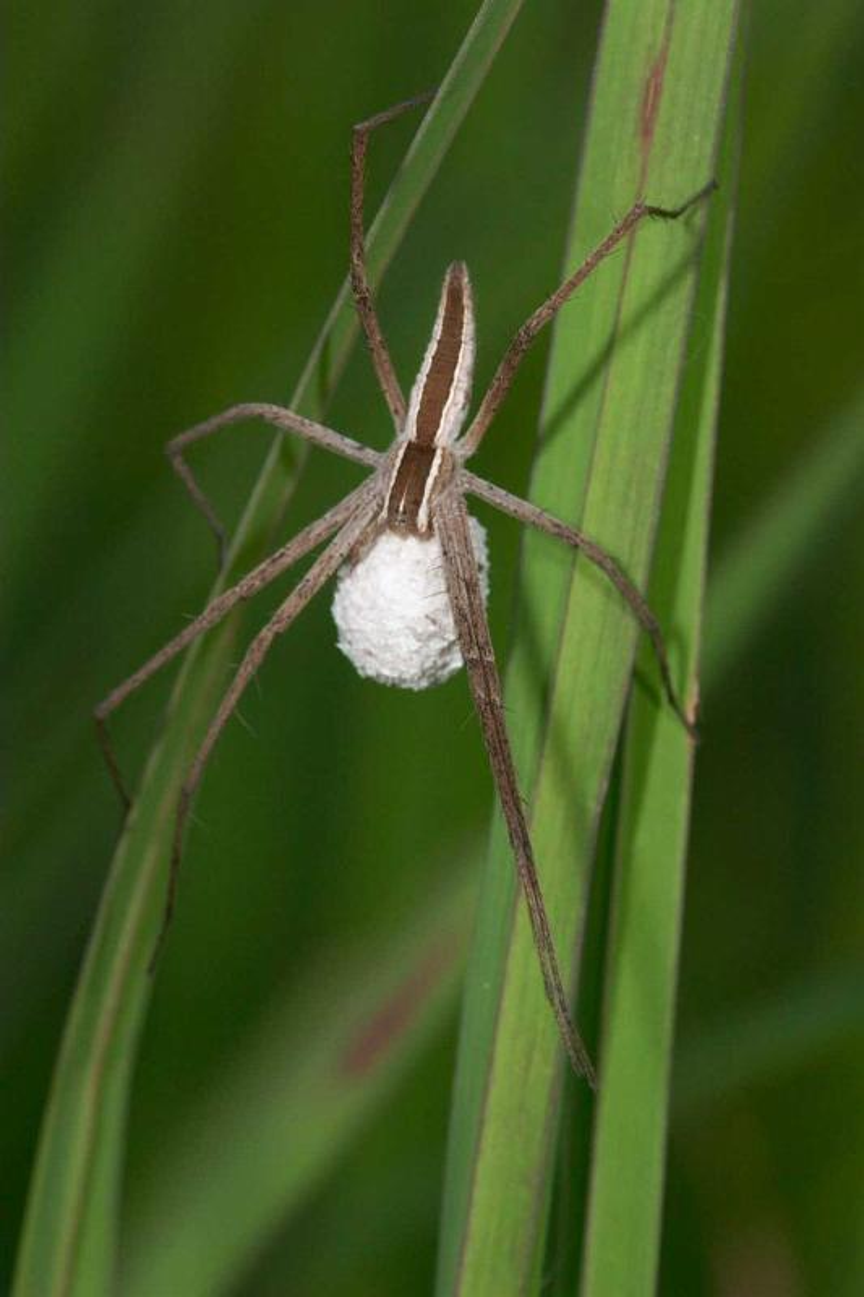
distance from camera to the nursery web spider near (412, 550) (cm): 10.3
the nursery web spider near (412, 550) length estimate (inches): 2.0
